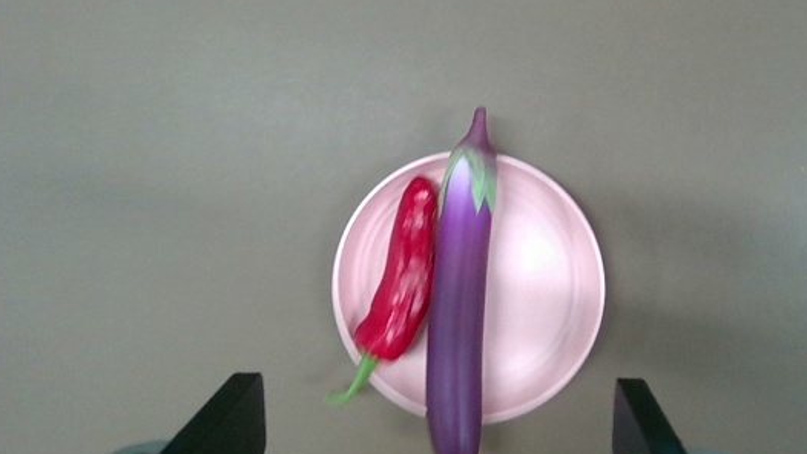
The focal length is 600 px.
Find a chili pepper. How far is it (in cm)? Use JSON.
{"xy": [385, 333], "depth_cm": 42.3}
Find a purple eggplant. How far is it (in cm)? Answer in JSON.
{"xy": [467, 200], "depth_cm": 39.7}
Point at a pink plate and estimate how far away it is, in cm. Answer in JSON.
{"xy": [545, 287], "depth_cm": 44.2}
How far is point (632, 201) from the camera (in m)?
0.446
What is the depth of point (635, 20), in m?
0.447
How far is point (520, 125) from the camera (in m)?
0.453
